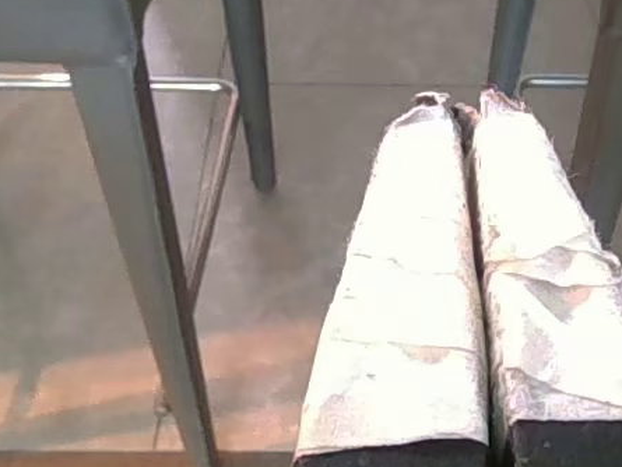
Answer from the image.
Q: Estimate depth: the spot at pixel column 273, row 413. Use millimetres.
A: 990 millimeters
Q: Which is nearer to us in this shot, the spot at pixel column 130, row 80 or the spot at pixel column 480, row 44?
A: the spot at pixel column 130, row 80
Q: How far off is the spot at pixel column 199, row 176 from whoever took this picture (millimetres)?
A: 1228 millimeters
Q: Can you estimate how far the spot at pixel column 273, row 413 is from the spot at pixel column 130, row 80 (millimetres)?
A: 520 millimeters
Q: How far away does the spot at pixel column 256, row 181 sit from the point where this was shot (millimetres)?
A: 1183 millimeters
Q: What distance is the spot at pixel column 181, row 69 from the camera at (millimetres)?
A: 1381 millimeters
